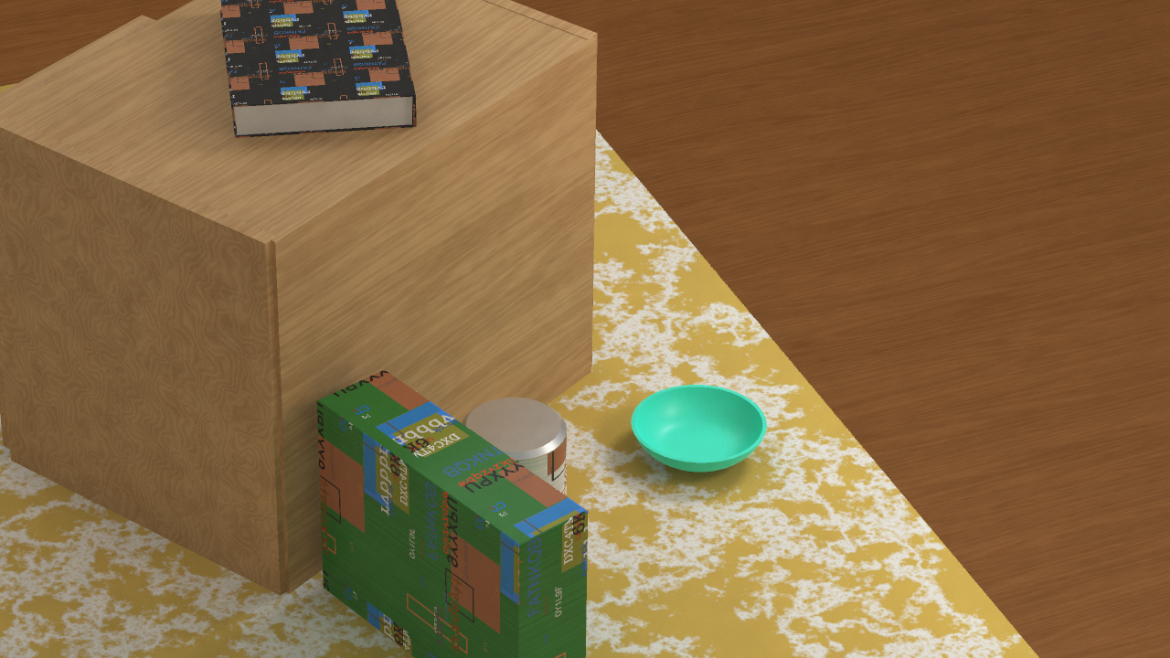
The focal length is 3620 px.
What's the camera depth reading for the box @ x=445, y=532 in feet? No need to be exact. Number only.
Answer: 8
What's the camera depth reading for the bowl @ x=698, y=427 in feet? No need to be exact. Number only.
Answer: 9
What's the camera depth reading for the book @ x=316, y=67 in feet? No need to be exact. Number only.
Answer: 8
What's the camera depth reading for the spot at pixel x=937, y=376 in feet? No need to be exact. Number only.
Answer: 14
What's the camera depth reading for the spot at pixel x=456, y=274 in feet? No need to be exact. Number only.
Answer: 8
